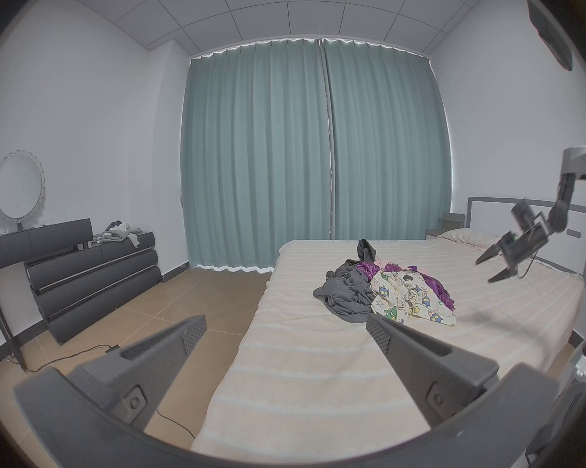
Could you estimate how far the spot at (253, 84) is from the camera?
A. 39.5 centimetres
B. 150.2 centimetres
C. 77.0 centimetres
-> B
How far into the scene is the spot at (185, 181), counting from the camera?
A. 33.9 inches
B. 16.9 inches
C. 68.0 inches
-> C
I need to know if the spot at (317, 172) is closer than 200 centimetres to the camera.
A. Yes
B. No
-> A
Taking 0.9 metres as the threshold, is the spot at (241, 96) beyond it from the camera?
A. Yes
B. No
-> A
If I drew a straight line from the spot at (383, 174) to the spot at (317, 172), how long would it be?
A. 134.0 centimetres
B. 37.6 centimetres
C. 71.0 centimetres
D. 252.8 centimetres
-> C
